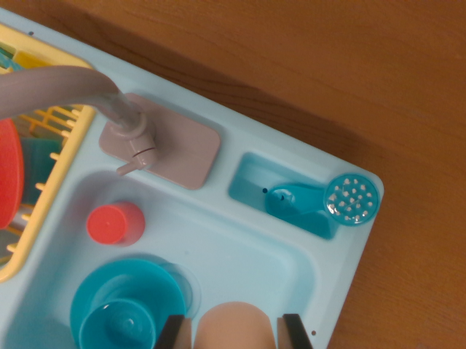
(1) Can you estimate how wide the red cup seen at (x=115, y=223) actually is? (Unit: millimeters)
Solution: 31 millimeters.
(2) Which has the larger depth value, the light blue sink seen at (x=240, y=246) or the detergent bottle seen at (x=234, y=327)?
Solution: The light blue sink.
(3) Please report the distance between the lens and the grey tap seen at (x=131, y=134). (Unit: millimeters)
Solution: 290 millimeters.
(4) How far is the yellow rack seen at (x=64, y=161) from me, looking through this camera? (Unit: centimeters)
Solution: 33.6 centimeters.
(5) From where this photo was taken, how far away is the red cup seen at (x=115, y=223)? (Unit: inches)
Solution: 13.7 inches.
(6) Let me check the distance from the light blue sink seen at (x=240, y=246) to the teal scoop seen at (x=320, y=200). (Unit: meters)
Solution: 0.093 meters.
